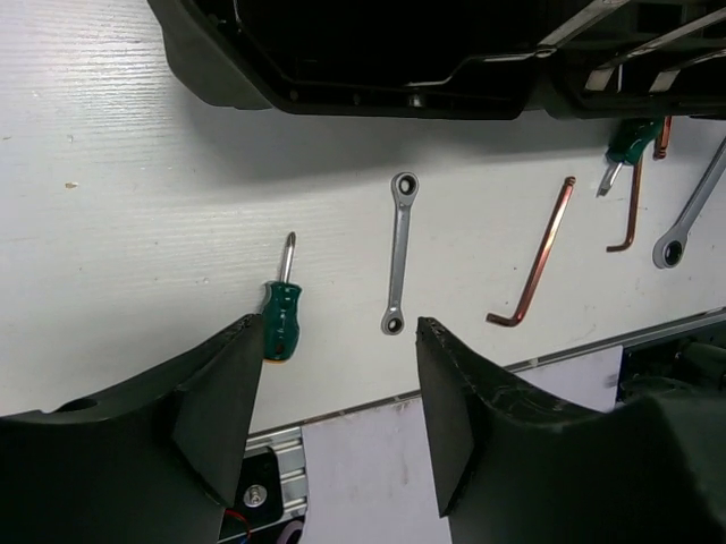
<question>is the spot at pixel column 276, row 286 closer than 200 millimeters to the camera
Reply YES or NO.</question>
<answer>NO</answer>
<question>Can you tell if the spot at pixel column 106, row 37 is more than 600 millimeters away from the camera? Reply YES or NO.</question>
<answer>NO</answer>
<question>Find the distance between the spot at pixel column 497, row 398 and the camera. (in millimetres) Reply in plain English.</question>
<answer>From where the picture was taken, the spot at pixel column 497, row 398 is about 79 millimeters away.</answer>
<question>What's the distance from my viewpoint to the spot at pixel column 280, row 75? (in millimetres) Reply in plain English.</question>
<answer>The spot at pixel column 280, row 75 sits 166 millimeters from the camera.</answer>
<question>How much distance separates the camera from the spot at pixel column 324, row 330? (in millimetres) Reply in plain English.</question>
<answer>Along the camera's viewing axis, the spot at pixel column 324, row 330 is 372 millimeters out.</answer>
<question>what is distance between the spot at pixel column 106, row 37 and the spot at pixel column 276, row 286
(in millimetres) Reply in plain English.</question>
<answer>Between the spot at pixel column 106, row 37 and the spot at pixel column 276, row 286, the distance is 193 millimeters.</answer>
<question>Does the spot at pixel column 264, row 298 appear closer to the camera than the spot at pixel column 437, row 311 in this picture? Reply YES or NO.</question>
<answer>YES</answer>
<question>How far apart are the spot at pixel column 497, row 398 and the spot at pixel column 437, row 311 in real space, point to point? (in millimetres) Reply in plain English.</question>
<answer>The spot at pixel column 497, row 398 and the spot at pixel column 437, row 311 are 334 millimeters apart.</answer>
